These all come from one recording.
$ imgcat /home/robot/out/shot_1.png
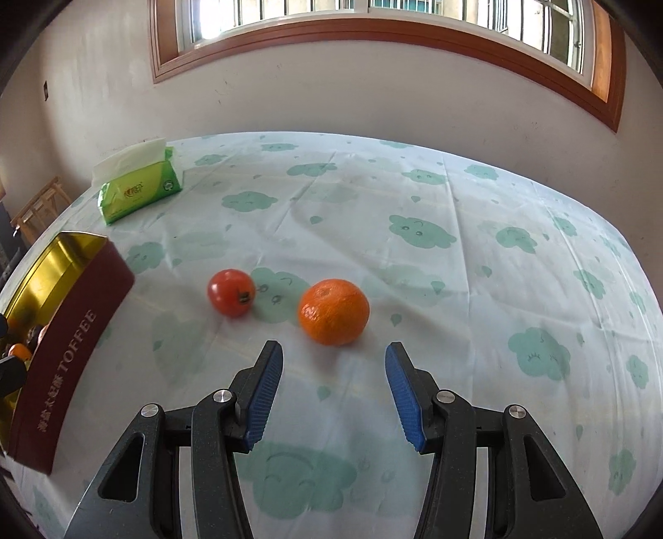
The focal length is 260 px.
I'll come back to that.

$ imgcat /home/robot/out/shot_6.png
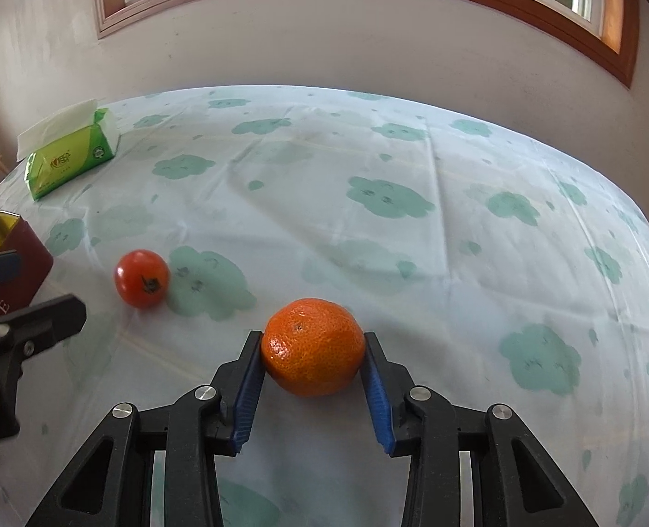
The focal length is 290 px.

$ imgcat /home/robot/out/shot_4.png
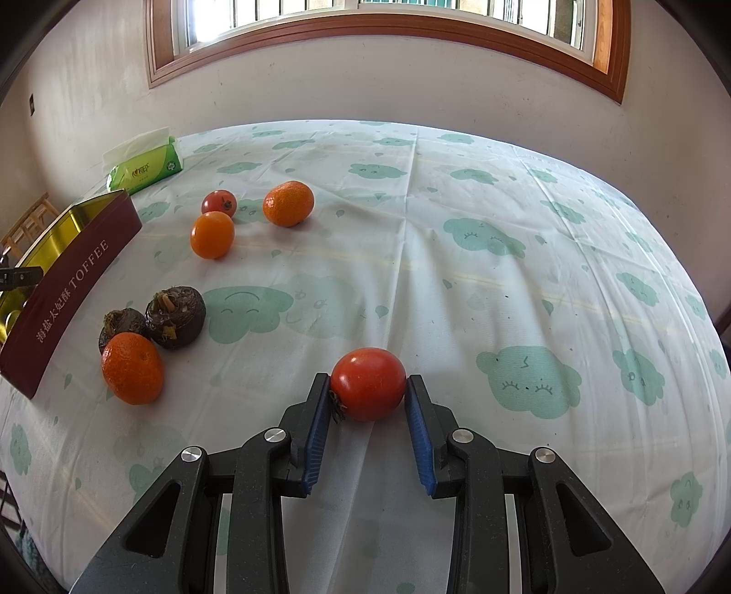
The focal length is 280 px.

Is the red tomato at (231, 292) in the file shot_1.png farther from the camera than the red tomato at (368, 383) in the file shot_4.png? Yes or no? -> Yes
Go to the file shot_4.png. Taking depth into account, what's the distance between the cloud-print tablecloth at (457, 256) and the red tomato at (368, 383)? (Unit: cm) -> 12.6
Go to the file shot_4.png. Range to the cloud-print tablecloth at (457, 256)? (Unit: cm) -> 19.1
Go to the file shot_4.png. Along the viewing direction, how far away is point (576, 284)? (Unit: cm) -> 18.0
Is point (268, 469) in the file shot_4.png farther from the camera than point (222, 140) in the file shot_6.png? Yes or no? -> No
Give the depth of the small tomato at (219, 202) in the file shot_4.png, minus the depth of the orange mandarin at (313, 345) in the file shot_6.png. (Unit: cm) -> 11.1
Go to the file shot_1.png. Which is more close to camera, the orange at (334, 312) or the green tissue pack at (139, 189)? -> orange
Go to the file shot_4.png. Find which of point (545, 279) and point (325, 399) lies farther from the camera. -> point (545, 279)
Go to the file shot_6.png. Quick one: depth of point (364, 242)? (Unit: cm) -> 17.2
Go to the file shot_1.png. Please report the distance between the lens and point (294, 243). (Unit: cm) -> 21.5
